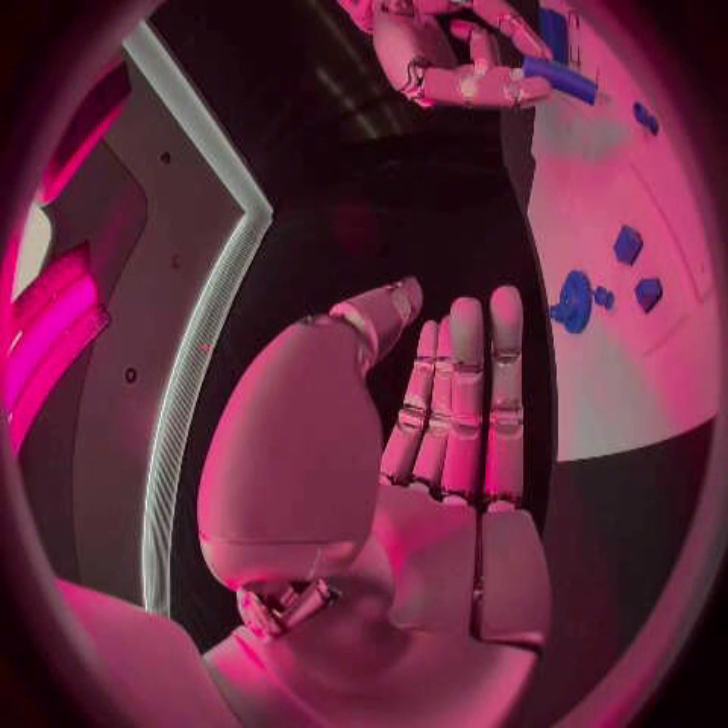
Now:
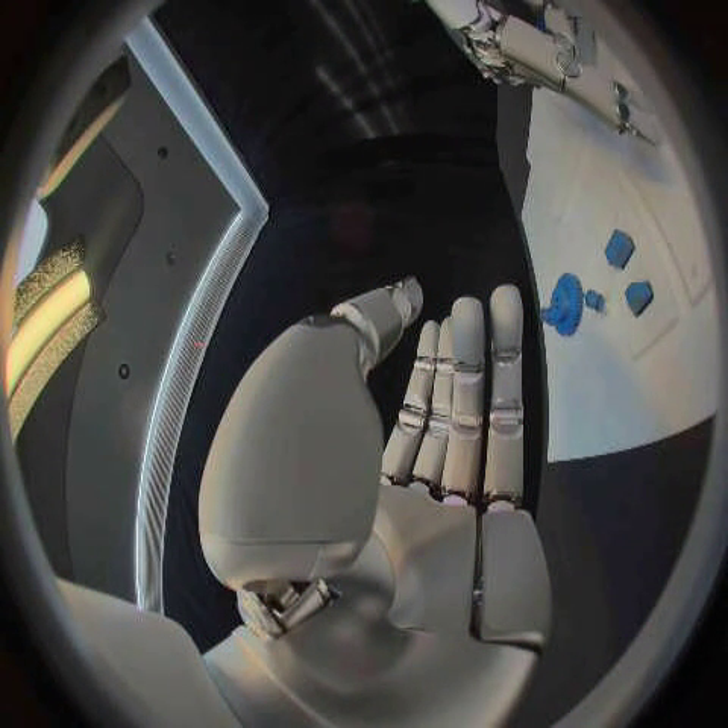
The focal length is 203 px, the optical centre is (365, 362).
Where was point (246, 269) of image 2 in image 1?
[251, 271]
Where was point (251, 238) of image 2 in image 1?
[255, 241]
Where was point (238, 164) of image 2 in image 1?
[242, 167]
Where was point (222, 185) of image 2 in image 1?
[225, 189]
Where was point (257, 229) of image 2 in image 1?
[261, 232]
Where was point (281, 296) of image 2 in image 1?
[285, 298]
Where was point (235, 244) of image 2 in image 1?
[240, 247]
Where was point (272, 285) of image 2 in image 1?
[276, 288]
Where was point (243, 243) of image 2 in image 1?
[248, 246]
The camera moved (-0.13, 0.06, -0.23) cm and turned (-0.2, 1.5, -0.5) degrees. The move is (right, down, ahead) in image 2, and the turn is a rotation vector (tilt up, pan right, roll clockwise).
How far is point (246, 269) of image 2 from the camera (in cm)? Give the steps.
In image 1: (251, 271)
Lens distortion: too large to triangulate
Depth by eye ~ 143.6 cm
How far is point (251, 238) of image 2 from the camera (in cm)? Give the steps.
In image 1: (255, 241)
Lens distortion: too large to triangulate
Depth by eye ~ 152.6 cm
